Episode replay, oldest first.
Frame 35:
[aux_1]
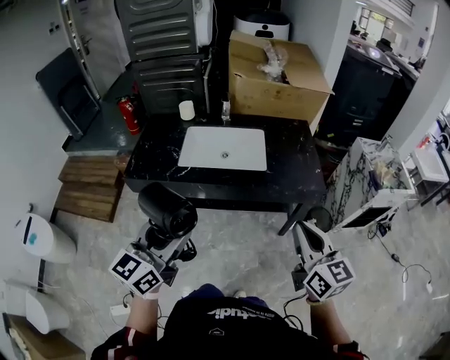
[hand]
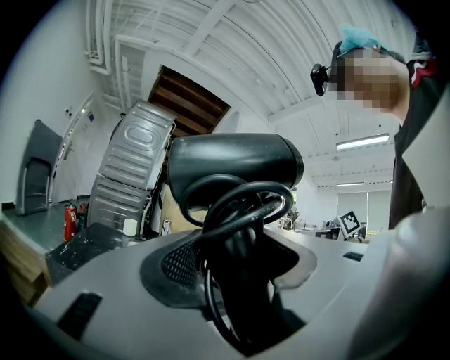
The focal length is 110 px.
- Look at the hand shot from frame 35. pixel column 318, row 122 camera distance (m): 1.52
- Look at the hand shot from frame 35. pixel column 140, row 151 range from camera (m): 0.81
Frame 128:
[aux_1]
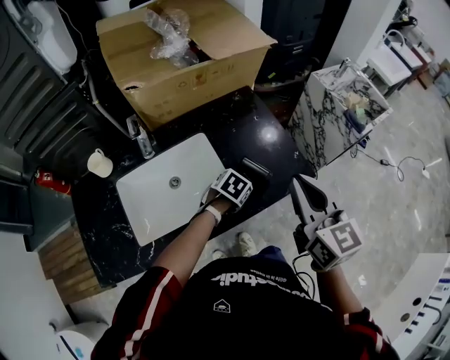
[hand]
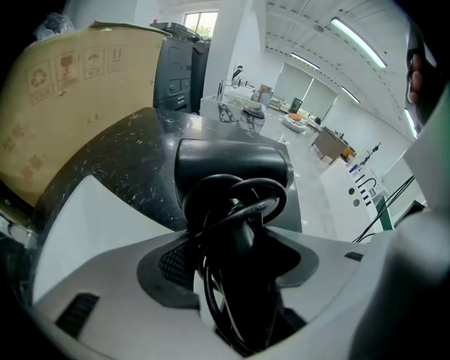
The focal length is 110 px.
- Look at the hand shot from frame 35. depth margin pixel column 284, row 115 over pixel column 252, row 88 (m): 0.21
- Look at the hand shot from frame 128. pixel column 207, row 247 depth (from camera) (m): 0.08
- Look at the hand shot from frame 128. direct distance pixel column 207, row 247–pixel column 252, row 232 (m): 0.04
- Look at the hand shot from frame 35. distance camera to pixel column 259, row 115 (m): 1.59
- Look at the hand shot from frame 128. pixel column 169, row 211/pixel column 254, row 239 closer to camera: pixel column 254, row 239
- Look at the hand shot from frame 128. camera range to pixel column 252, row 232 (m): 0.08
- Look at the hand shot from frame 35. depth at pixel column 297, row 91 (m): 1.16
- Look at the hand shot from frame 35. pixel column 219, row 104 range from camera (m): 1.61
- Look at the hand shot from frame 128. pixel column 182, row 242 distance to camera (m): 0.07
